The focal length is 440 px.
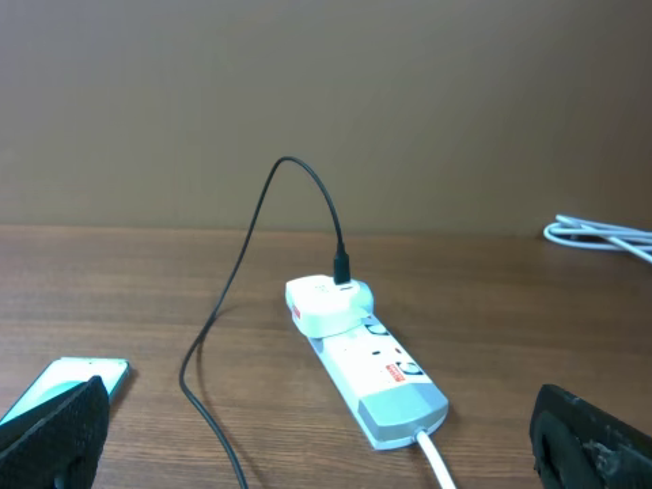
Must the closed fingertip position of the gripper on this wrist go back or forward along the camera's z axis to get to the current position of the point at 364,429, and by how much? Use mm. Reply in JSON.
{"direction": "forward", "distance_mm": 223}

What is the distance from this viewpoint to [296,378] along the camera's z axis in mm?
371

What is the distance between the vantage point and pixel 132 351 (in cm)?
39.6

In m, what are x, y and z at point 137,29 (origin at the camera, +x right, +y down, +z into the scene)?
(-0.234, -0.267, 0.540)

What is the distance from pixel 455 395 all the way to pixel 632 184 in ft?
1.546

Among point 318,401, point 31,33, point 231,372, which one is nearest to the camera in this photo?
point 318,401

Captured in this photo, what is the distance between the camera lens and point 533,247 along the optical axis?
0.621 metres

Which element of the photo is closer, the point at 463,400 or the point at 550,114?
the point at 463,400

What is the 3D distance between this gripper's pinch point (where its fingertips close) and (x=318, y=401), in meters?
0.268

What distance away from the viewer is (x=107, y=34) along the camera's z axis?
0.542 m

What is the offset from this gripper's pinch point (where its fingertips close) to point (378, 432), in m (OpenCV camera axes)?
(0.037, 0.094, 0.206)

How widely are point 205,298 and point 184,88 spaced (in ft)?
0.925

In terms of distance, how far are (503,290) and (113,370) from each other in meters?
0.414

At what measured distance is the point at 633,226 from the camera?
2.136 ft

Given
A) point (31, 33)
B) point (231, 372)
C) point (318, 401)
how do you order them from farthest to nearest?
point (31, 33) > point (231, 372) > point (318, 401)

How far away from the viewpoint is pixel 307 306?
1.229 feet

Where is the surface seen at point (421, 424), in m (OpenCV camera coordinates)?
(0.067, 0.126, 0.307)

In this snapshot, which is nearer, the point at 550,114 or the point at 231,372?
the point at 231,372

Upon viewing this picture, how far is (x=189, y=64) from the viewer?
558mm

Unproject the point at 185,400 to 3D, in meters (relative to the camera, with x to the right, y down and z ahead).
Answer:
(-0.111, 0.123, 0.345)

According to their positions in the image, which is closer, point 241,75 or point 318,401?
point 318,401

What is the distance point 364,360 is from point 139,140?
17.56 inches

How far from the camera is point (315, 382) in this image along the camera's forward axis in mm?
367

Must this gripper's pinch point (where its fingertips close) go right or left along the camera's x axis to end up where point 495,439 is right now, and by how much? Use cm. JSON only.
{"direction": "right", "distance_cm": 12.4}

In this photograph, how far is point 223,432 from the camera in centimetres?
31.8

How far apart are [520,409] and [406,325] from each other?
0.427 feet

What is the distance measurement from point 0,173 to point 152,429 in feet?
1.695
